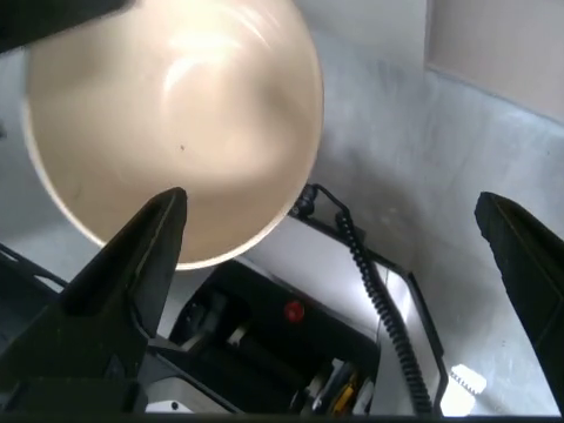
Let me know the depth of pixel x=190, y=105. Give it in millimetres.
216 millimetres, roughly.
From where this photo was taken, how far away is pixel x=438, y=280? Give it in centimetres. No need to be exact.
It's 69 centimetres away.
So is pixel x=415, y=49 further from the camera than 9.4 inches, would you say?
yes
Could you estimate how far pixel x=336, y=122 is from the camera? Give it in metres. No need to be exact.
I'd say 0.74 metres.
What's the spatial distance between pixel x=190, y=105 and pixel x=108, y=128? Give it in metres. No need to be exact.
Roughly 0.04 metres.
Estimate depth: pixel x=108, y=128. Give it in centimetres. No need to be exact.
The camera is 20 centimetres from pixel x=108, y=128.
